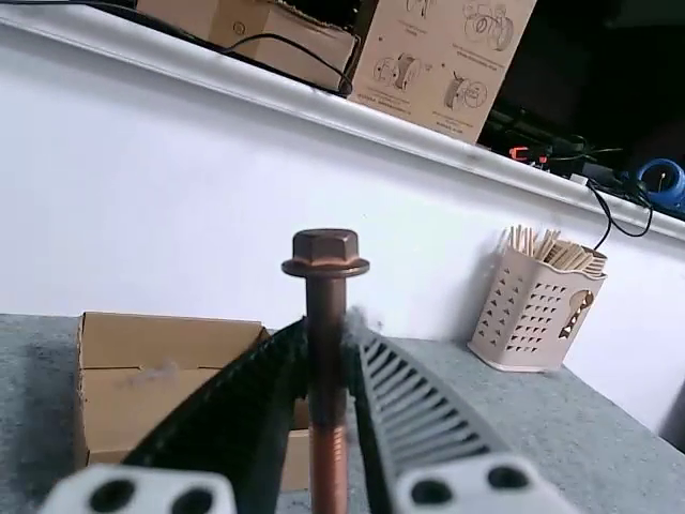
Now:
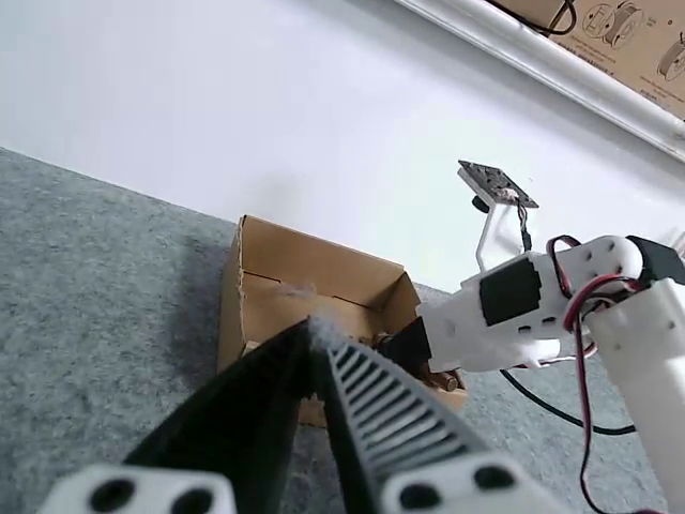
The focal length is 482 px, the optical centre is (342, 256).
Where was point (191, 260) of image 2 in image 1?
[34, 371]
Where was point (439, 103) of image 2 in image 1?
[263, 166]
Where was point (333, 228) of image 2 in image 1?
[190, 300]
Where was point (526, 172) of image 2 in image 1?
[357, 211]
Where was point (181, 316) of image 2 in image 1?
[28, 434]
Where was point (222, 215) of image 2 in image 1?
[68, 313]
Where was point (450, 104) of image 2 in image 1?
[273, 165]
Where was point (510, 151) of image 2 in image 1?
[338, 195]
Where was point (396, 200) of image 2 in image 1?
[246, 260]
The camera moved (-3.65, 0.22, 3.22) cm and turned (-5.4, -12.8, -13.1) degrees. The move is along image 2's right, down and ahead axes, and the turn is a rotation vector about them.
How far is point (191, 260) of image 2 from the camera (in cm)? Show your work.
Match in image 1: (34, 371)
Lens distortion: small
With the camera's turn undone = (34, 371) rotated by (5.4, 12.8, 13.1) degrees = (160, 262)
Disparity in x = 160 − 191 = -31 px
Pixels from centre = 160 − 342 = -182 px
Depth = (focal length × move right − pixels from centre × move ahead) / disparity = (482 × (-3.65) − (-182) × 3.22) / (-31) = (-1759.3 − (-586.04)) / (-31) = -1173.26 / (-31) = 37.8 cm
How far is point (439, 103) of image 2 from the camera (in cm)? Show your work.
Match in image 1: (263, 166)
Lens distortion: small
With the camera's turn undone = (263, 166) rotated by (5.4, 12.8, 13.1) degrees = (398, 115)
Disparity in x = 398 − 439 = -41 px
Pixels from centre = 398 − 342 = 56 px
Depth = (focal length × move right − pixels from centre × move ahead) / disparity = (482 × (-3.65) − 56 × 3.22) / (-41) = (-1759.3 − 180.32) / (-41) = -1939.62 / (-41) = 47.3 cm
